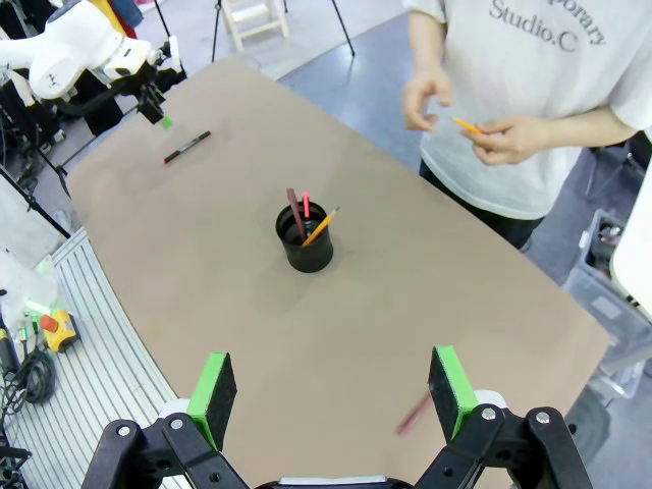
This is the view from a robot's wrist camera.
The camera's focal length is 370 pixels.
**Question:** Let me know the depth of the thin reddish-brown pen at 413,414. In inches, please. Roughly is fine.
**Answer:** 20 inches.

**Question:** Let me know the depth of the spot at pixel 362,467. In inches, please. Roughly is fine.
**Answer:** 19 inches.

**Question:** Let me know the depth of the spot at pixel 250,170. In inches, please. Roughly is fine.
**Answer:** 30 inches.

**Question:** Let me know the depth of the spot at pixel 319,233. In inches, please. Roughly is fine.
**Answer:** 22 inches.

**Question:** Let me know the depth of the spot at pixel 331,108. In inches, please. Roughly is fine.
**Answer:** 86 inches.

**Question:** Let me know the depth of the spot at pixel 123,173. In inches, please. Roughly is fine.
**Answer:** 32 inches.

